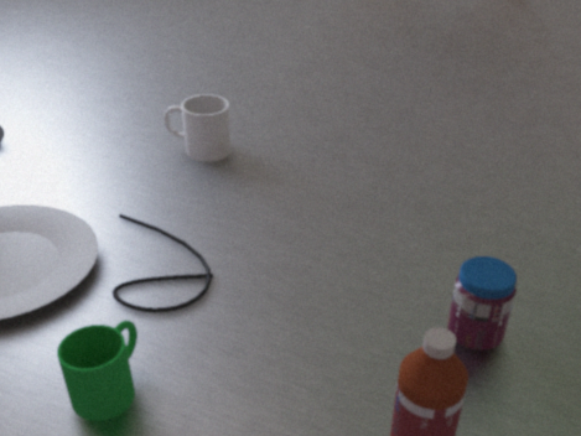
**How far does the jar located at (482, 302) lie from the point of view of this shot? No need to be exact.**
Approximately 826 mm

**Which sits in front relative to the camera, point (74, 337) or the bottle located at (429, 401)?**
The bottle located at (429, 401)

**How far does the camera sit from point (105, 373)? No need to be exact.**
Approximately 755 mm

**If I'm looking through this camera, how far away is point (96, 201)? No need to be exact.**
Approximately 1142 mm

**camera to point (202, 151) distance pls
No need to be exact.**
Approximately 1233 mm

